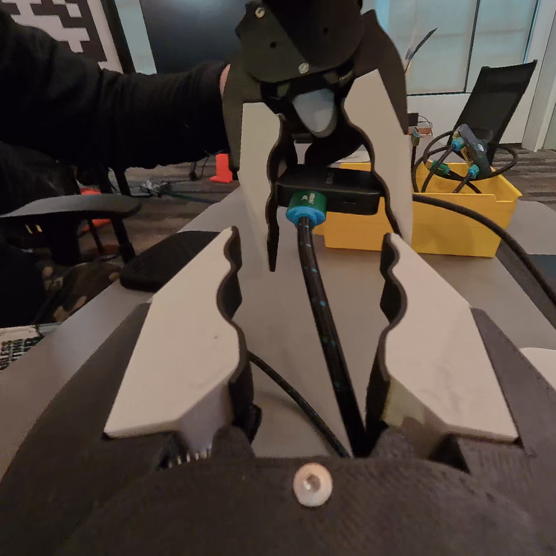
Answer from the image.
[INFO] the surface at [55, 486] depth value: 5.8 cm
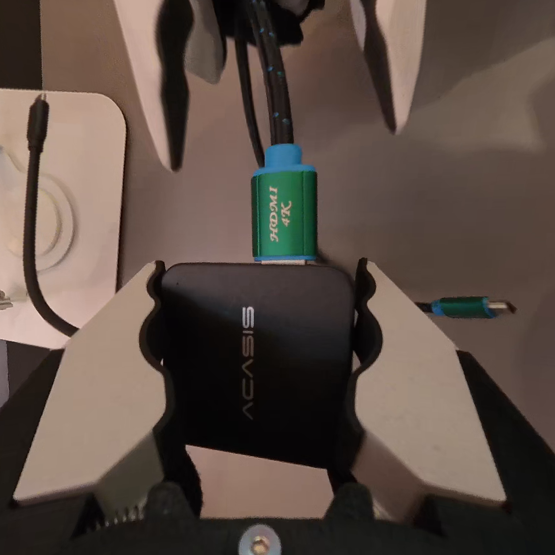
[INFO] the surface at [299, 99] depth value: 28.9 cm
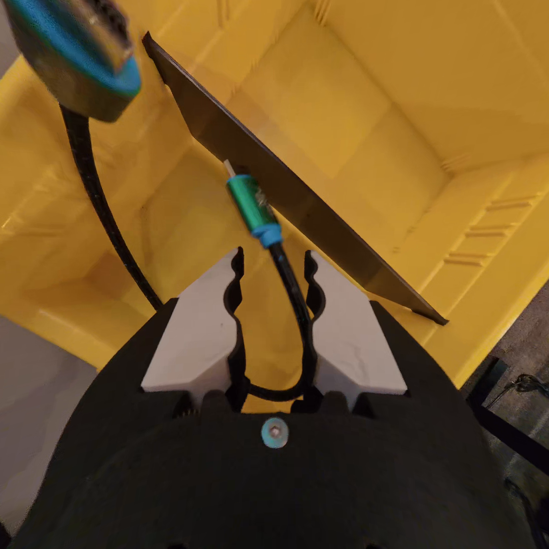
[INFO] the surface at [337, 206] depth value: 19.6 cm
